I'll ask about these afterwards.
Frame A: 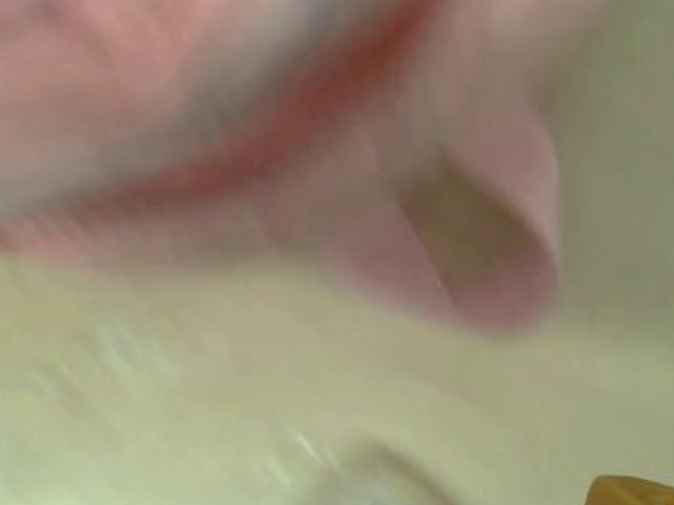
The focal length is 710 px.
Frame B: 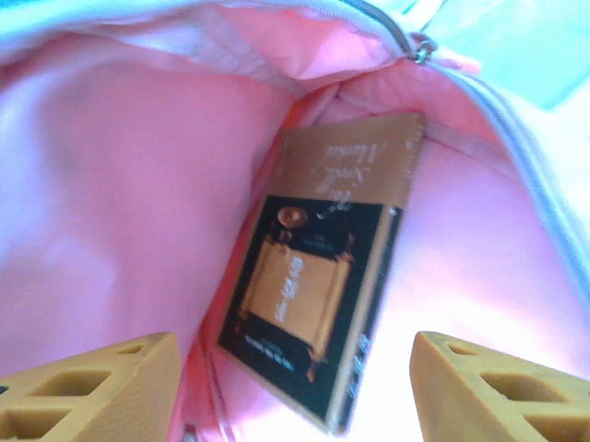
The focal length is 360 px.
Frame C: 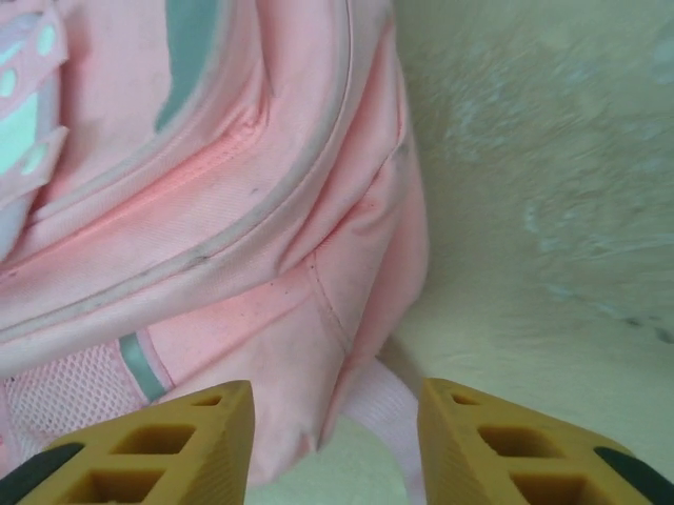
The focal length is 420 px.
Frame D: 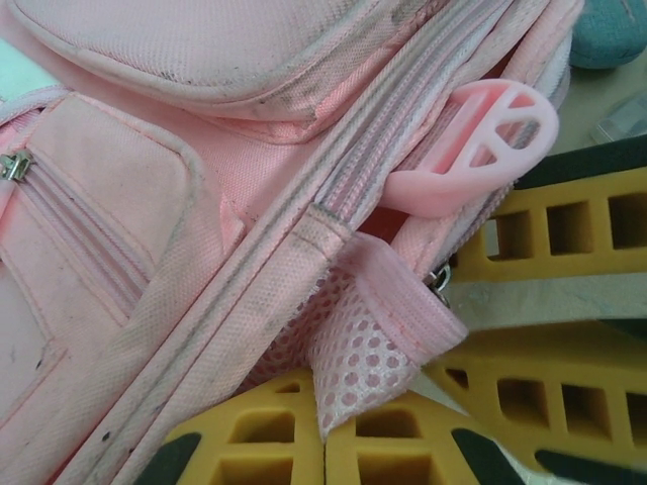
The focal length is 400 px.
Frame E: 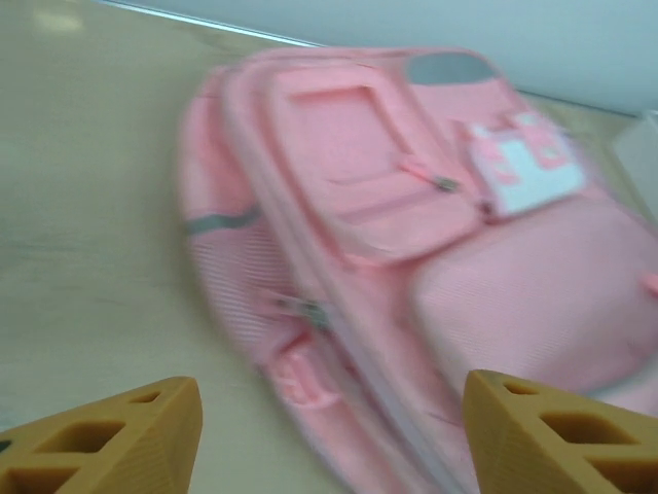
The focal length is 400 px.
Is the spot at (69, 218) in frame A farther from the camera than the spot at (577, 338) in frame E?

No.

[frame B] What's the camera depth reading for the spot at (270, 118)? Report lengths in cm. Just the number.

30.5

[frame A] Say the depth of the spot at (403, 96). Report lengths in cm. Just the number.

18.7

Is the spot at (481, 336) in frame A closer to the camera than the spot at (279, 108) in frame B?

Yes.

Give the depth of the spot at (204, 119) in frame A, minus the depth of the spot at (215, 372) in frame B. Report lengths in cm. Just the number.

-12.9

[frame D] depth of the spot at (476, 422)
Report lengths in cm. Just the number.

6.6

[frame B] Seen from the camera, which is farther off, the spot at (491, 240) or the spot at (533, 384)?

spot at (491, 240)

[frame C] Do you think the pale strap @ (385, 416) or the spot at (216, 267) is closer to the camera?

spot at (216, 267)

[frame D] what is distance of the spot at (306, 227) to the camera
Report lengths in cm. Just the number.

7.8

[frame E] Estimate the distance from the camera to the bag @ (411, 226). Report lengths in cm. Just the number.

24.8

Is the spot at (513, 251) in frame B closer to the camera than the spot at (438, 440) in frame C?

No.

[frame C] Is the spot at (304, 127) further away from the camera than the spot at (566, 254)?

No.

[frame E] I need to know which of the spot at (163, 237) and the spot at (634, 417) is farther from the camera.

spot at (163, 237)

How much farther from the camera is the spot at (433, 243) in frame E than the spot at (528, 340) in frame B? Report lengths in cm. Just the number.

6.0

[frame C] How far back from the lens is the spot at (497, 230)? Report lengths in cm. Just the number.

16.5

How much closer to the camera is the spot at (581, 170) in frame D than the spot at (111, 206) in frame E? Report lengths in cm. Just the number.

19.3

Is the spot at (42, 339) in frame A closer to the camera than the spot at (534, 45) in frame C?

No.

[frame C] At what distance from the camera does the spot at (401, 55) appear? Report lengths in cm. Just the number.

19.6

